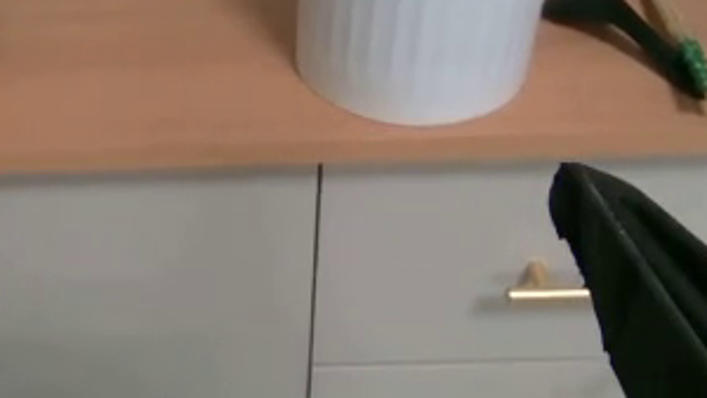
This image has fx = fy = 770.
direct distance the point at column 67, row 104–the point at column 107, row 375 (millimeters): 262
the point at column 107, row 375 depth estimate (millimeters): 606
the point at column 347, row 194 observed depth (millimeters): 481
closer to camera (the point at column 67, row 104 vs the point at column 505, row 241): point at column 67, row 104
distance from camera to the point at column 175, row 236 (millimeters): 490
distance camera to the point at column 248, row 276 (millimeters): 528
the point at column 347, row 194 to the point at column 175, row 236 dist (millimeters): 114
